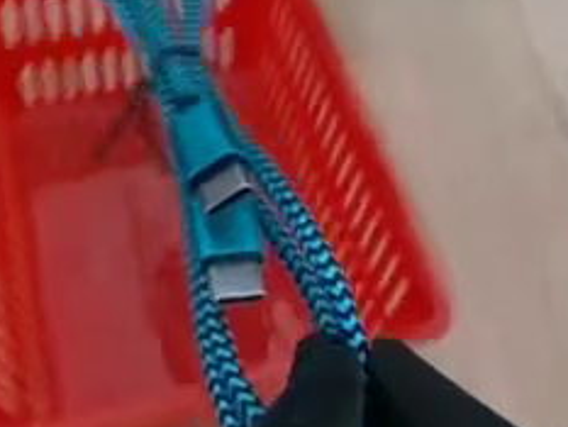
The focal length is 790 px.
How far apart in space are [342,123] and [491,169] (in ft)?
0.257

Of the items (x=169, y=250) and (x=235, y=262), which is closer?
(x=235, y=262)

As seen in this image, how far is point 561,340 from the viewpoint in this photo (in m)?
0.244

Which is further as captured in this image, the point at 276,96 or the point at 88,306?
the point at 276,96

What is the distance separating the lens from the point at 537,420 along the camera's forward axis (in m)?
0.229

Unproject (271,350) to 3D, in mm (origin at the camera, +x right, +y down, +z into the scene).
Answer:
(-4, 41, 236)

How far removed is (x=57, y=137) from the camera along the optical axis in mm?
272

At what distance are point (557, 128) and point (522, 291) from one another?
0.073 metres

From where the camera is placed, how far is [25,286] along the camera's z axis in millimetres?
234

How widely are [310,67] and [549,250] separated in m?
0.100

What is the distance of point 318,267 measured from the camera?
0.372 feet

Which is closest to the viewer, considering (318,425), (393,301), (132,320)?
(318,425)

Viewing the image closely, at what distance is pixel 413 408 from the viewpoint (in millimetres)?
81

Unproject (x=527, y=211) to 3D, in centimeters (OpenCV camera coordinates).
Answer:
(8.3, -0.1, 27.0)

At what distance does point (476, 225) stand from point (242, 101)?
0.300 feet

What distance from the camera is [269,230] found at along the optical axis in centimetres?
12.1

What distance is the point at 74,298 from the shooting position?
0.241 m

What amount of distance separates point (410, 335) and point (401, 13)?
175 millimetres

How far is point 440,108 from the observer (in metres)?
0.293

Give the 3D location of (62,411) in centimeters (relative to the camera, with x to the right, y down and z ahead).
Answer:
(-6.3, 5.6, 22.1)

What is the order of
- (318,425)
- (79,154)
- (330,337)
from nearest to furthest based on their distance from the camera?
(318,425) < (330,337) < (79,154)

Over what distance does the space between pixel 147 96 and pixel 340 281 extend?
0.183 m
